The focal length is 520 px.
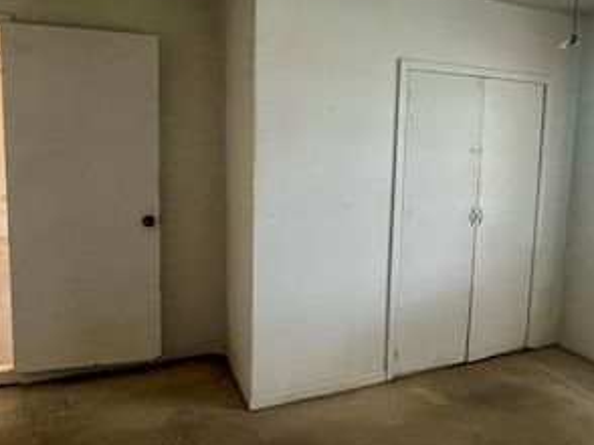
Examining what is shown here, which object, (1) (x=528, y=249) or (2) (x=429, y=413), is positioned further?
(1) (x=528, y=249)

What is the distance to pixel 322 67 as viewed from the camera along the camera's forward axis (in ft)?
9.17

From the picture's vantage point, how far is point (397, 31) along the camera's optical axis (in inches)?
115

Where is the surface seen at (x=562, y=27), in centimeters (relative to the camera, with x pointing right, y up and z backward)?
(188, 138, -334)

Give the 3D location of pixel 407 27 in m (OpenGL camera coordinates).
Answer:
(0.67, 1.16, -2.94)

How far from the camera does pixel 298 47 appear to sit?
8.95 ft

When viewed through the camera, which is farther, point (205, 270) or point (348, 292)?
point (205, 270)

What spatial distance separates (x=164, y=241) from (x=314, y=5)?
5.80 ft

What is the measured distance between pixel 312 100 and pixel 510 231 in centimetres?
171

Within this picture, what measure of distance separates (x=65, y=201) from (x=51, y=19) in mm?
1037

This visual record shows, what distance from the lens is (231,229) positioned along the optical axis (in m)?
3.40

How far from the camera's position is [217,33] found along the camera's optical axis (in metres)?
3.39

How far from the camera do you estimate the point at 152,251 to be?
11.2ft

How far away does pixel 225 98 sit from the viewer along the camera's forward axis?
341 centimetres

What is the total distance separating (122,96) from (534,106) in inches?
105

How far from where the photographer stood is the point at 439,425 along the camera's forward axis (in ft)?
9.10

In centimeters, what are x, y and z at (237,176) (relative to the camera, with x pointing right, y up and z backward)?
(-32, 28, -313)

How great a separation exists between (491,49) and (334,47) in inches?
44.7

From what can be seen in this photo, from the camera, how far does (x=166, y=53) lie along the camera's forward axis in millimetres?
3346

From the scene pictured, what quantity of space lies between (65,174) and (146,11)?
1.09m
